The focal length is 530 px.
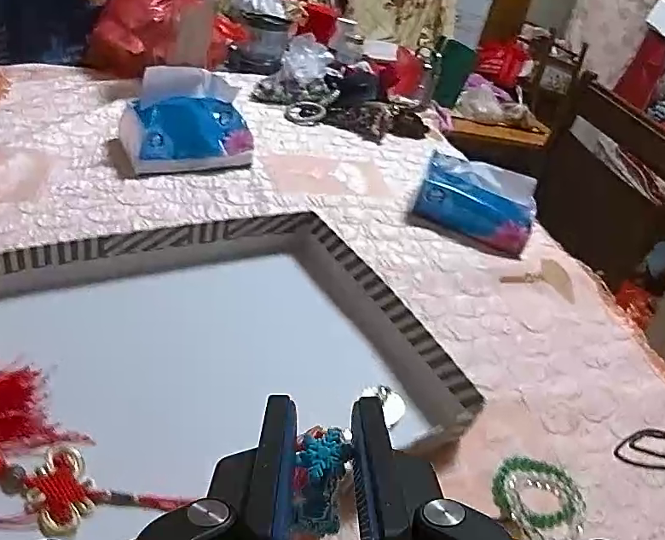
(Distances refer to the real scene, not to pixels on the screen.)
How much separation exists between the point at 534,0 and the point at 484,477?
3.884 meters

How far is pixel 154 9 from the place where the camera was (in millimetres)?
682

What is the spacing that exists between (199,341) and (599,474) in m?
0.309

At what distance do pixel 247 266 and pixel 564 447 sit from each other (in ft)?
0.945

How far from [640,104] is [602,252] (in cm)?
284.1

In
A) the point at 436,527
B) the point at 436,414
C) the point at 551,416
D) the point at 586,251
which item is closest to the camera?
the point at 436,527

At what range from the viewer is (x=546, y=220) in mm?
1117

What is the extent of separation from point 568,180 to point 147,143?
91.0 cm

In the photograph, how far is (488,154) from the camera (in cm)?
216.7

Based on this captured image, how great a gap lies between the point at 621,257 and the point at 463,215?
56.4 cm

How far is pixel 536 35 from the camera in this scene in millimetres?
3190

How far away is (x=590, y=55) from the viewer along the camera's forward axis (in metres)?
3.224

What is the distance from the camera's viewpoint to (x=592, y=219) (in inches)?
39.32

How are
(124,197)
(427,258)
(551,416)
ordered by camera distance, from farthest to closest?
(427,258) > (124,197) > (551,416)

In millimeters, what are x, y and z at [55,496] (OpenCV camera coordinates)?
(-141, 115, 223)

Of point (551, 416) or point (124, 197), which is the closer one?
point (551, 416)

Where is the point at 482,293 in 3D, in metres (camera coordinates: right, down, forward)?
(0.143, 0.021, 0.488)

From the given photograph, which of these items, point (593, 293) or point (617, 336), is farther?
point (593, 293)

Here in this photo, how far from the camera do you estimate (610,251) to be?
0.951 m

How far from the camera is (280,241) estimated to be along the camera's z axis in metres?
0.448

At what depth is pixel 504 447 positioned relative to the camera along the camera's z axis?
340mm

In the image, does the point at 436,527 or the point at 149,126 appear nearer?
the point at 436,527

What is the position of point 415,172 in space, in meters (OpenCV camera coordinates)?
(0.109, -0.128, 0.679)
